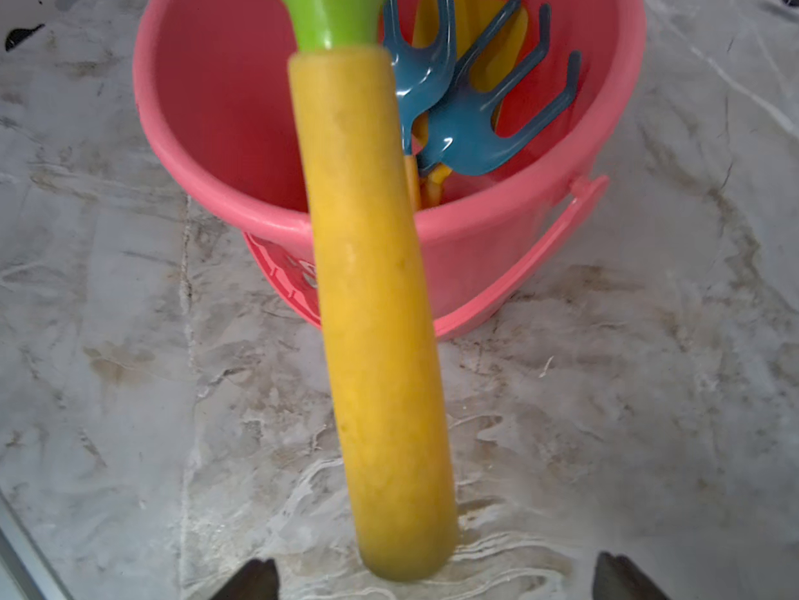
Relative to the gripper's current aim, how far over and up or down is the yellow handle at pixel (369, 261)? 1.3 cm left, 6.5 cm up
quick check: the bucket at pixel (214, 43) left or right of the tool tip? left
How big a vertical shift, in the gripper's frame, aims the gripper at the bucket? 11.1 cm up
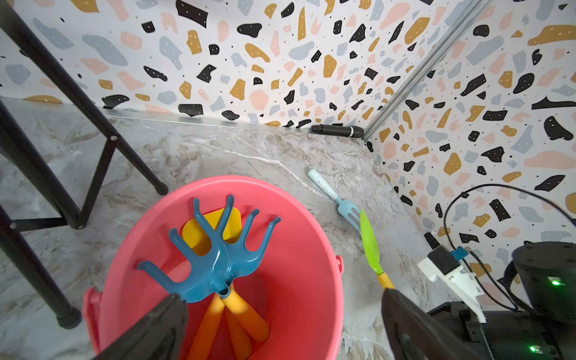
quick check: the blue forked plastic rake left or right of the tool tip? left
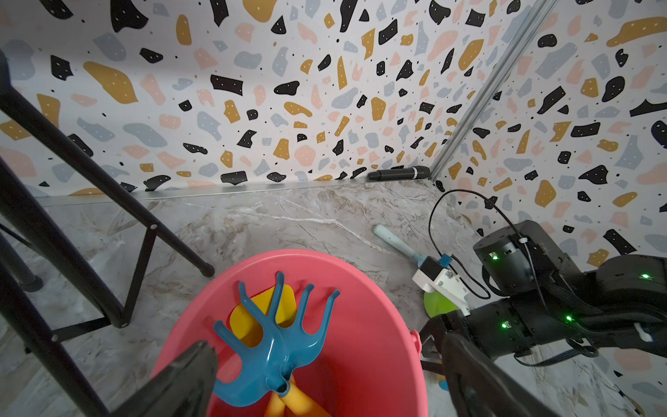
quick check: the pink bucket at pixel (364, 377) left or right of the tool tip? right
